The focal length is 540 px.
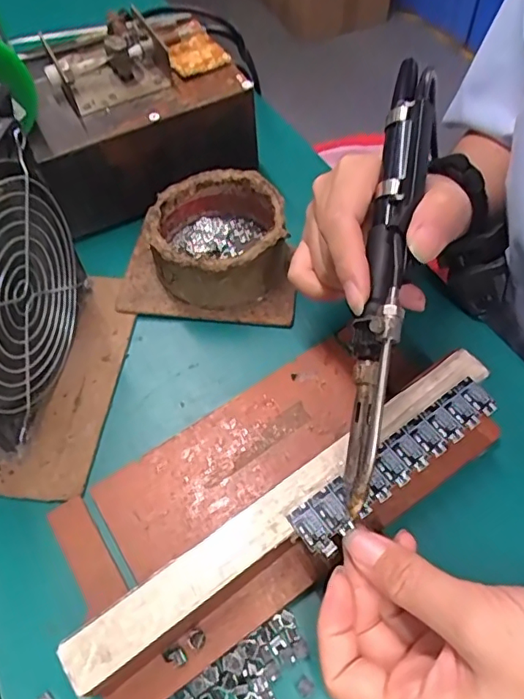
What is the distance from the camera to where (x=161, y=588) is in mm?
216

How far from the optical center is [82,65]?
34.2cm

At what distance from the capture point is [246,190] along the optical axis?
355 mm

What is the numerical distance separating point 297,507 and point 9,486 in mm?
154

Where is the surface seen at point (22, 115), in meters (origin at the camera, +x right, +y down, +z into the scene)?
(-0.134, -0.130, 0.303)

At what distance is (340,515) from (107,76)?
31.0 centimetres

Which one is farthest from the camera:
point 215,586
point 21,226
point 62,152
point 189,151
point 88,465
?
point 189,151

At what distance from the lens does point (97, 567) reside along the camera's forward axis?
251mm

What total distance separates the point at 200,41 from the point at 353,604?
0.353 meters

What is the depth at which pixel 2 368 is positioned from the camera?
257 millimetres

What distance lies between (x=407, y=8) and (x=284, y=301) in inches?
82.69

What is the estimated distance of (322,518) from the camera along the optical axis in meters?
0.227

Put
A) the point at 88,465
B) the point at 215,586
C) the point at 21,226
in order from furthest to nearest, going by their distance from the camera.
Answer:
the point at 88,465 → the point at 21,226 → the point at 215,586

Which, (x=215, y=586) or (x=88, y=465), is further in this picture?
(x=88, y=465)

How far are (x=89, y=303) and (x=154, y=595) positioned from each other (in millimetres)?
191

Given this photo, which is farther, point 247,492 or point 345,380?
point 345,380

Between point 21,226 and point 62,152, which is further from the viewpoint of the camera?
point 62,152

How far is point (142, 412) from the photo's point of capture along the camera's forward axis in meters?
0.303

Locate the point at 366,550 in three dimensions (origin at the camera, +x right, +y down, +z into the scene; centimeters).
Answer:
(4.1, 7.9, 21.5)

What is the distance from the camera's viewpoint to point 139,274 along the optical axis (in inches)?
13.82

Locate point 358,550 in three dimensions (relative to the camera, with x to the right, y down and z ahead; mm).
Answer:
(38, 80, 216)

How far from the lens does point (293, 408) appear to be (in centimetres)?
29.2

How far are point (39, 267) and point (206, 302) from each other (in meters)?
0.095
